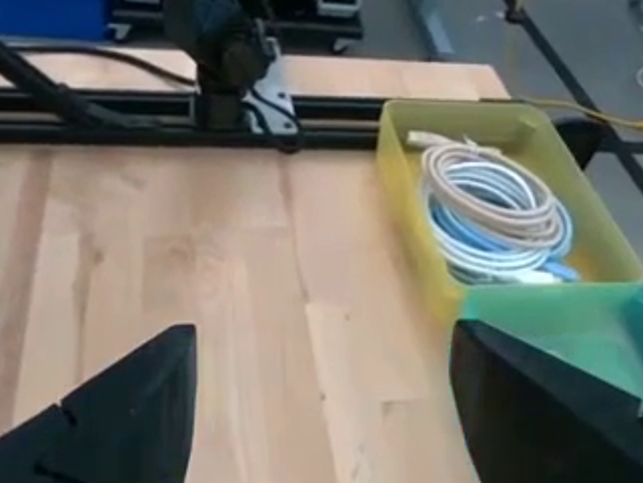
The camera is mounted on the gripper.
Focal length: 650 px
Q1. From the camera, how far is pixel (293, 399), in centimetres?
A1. 51.3 cm

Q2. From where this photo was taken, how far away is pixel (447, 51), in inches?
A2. 103.5 in

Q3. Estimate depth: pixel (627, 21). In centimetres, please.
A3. 318.8 cm

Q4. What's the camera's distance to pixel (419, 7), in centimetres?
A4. 276.0 cm

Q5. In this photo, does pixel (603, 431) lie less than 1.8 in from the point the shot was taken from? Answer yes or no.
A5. no

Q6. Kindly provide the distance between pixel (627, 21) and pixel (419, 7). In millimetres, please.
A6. 1114 mm

